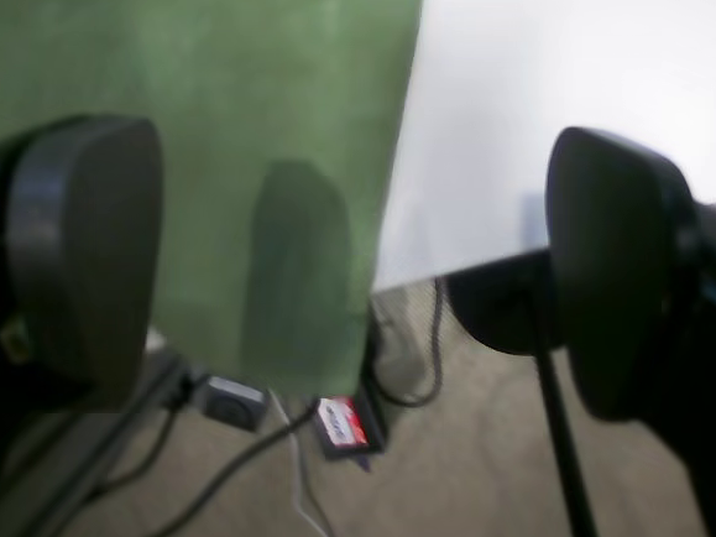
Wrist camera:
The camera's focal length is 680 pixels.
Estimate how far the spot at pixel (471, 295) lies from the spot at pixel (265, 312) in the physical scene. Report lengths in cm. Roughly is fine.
75 cm
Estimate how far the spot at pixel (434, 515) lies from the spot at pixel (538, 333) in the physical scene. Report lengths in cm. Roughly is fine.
36 cm
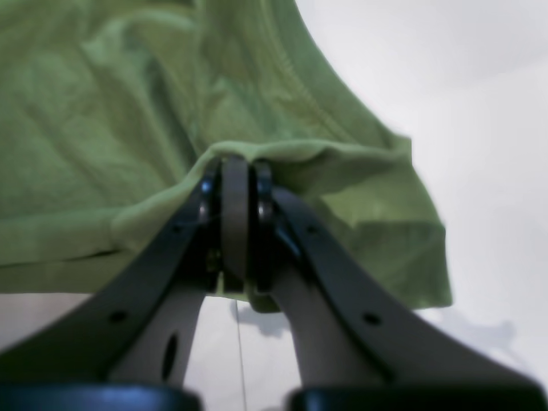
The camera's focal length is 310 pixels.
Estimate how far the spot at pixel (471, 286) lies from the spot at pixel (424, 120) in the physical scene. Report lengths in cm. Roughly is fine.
12 cm
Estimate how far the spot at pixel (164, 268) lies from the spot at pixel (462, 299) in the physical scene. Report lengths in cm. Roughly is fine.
24 cm
